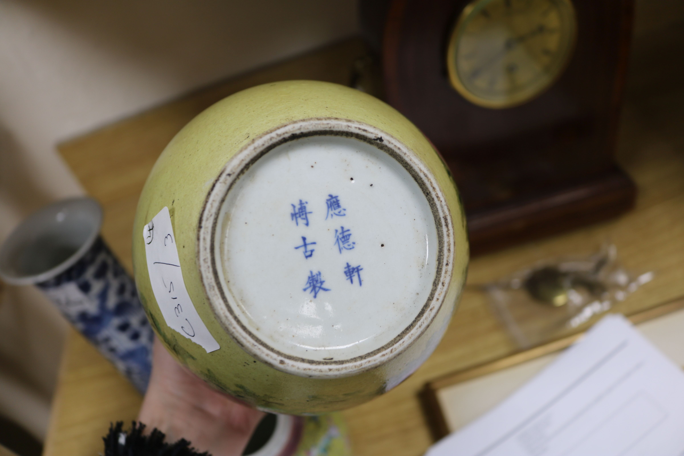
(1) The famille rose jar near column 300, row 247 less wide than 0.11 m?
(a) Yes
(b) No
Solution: (b)
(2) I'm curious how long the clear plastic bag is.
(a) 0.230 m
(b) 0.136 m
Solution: (b)
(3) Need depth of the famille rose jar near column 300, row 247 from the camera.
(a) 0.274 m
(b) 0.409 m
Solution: (a)
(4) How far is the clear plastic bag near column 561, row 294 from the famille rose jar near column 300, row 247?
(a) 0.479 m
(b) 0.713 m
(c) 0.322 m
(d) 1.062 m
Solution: (c)
